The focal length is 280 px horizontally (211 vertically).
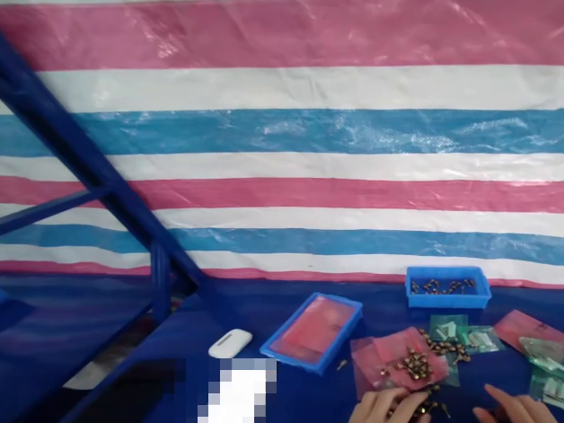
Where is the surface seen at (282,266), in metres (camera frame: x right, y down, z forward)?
(-0.001, 0.153, 0.627)

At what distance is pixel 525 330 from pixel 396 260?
0.273 m

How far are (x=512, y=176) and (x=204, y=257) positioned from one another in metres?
0.629

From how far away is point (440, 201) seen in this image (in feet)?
1.390

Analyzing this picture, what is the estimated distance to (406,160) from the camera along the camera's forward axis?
0.405m

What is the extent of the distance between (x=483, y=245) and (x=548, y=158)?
0.222 metres

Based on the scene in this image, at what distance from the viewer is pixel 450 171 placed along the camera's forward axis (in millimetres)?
387

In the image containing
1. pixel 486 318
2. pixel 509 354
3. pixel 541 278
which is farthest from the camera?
pixel 486 318

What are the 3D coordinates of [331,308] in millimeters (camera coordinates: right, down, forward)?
(75, 214, 458)

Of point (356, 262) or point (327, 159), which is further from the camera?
point (356, 262)

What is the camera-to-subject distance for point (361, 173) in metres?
0.449

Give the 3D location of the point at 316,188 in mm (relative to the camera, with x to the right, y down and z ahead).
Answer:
(57, -52, 505)

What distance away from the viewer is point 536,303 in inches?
16.04

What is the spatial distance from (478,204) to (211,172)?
1.458 feet

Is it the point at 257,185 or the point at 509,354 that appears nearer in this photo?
the point at 509,354

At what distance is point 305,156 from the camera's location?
1.544 ft

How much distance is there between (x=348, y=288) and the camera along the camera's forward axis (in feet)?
1.951

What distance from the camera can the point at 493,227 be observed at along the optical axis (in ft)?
1.342

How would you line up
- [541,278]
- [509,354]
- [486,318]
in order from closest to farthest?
[509,354] < [541,278] < [486,318]

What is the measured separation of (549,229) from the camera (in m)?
0.364

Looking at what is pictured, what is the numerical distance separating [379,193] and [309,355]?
1.150 feet

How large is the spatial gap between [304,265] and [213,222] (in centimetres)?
20.0

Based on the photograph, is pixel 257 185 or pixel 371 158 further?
pixel 257 185
